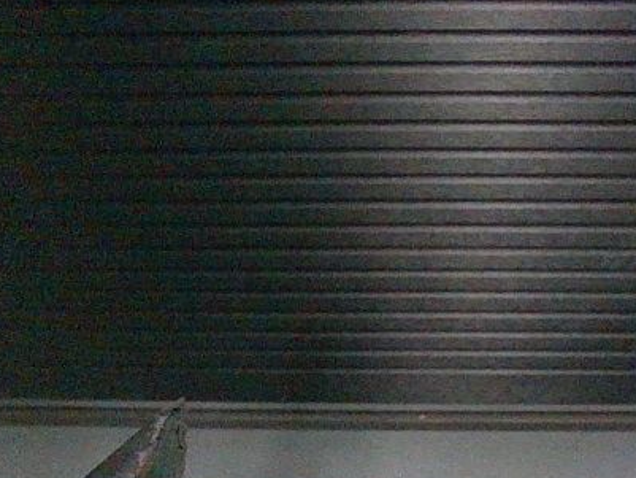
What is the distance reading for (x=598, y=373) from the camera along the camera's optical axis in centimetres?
58.6

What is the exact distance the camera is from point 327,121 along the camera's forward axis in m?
0.507

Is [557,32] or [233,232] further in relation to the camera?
[233,232]

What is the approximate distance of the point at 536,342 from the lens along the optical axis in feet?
1.892

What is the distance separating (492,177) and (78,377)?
427 mm

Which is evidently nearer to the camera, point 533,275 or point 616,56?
point 616,56

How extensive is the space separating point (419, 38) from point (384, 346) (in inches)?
10.88

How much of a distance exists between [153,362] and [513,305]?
0.340 metres

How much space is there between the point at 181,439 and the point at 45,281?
528 millimetres

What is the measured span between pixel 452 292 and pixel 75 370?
363 mm

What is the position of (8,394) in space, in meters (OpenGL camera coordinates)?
(-0.299, -0.152, -0.646)

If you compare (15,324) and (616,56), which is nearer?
(616,56)

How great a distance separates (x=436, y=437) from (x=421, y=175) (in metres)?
0.291

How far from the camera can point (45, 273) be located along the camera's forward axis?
58.4cm

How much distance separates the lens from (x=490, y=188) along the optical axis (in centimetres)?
51.7

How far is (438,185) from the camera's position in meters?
0.519

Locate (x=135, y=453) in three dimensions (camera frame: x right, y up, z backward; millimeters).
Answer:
(-25, -29, -89)

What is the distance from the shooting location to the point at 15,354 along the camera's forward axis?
623 millimetres

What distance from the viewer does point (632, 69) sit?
0.466 m

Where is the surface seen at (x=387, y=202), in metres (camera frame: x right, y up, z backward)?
(0.058, 0.030, -0.536)

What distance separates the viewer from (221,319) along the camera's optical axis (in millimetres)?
596
